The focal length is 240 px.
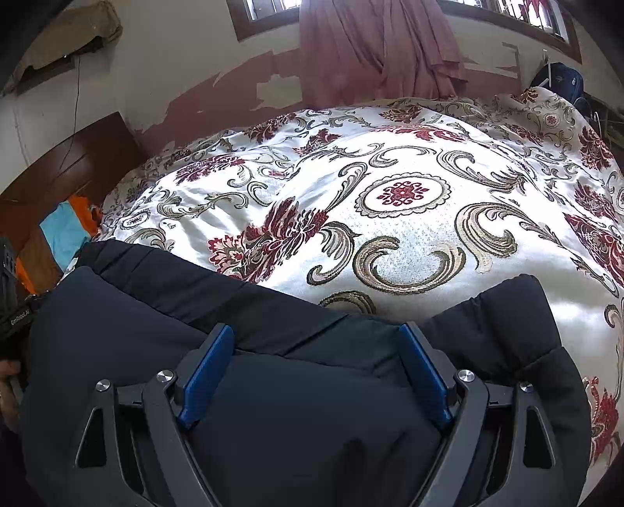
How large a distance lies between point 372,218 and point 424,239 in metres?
0.051

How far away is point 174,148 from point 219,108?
40.3 centimetres

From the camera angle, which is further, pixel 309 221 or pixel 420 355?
pixel 309 221

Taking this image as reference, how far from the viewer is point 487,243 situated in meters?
0.127

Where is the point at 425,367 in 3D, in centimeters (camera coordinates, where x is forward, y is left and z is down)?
(8.0, -4.3, 4.0)

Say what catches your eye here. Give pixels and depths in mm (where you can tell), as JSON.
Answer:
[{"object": "bedspread", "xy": [390, 215], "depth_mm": 180}, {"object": "sleeve", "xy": [507, 312]}]

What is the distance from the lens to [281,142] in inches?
24.33

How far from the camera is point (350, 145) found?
0.985 ft

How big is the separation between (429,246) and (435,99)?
2.740 ft

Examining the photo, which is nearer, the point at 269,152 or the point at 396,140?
the point at 396,140

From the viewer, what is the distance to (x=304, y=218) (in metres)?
0.273

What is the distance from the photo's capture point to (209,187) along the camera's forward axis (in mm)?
381

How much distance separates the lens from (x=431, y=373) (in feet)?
0.243

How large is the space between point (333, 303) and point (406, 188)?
119mm

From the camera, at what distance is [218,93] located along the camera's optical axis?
0.884 metres

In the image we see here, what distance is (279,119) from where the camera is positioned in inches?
27.07

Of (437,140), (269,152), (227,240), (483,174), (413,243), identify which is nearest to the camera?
(413,243)

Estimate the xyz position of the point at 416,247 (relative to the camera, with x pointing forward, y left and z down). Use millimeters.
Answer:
(149, -68, -11)
